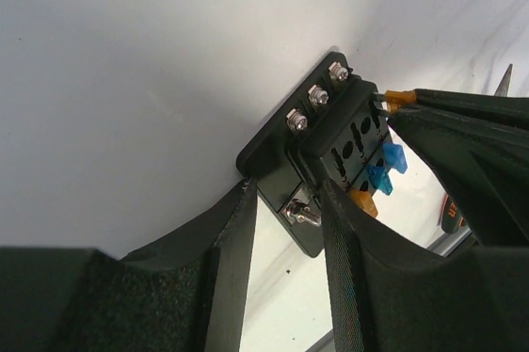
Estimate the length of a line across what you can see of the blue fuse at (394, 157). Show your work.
Real span ≈ 1.6 cm
Edge pixels: (391, 143), (399, 173)
Apparent span = √((399 - 391)² + (173 - 143)²) = 31 px
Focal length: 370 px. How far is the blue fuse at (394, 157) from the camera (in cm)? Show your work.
Depth = focal length × real span / apparent span = 370 × 1.6 / 31 = 19.1 cm
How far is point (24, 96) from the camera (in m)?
0.088
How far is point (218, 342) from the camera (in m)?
0.086
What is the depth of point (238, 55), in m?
0.129
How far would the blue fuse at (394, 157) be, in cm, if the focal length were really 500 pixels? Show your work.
Depth = focal length × real span / apparent span = 500 × 1.6 / 31 = 25.8 cm
